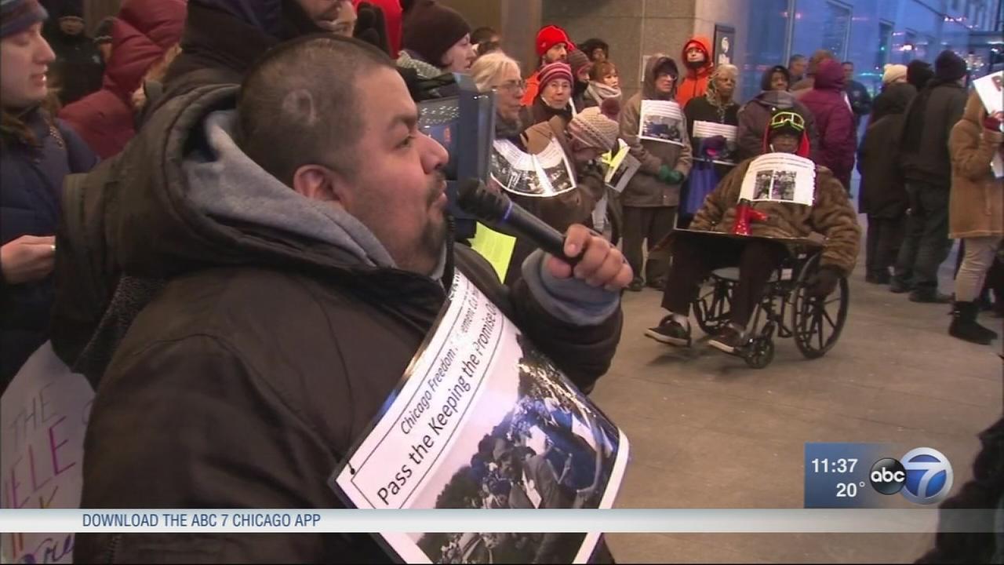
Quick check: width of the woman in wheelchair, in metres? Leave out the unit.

0.57

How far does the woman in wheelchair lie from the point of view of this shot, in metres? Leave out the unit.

5.22

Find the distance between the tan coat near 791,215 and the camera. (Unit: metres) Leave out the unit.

4.54

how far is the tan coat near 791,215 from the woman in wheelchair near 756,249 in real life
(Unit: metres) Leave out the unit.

0.69

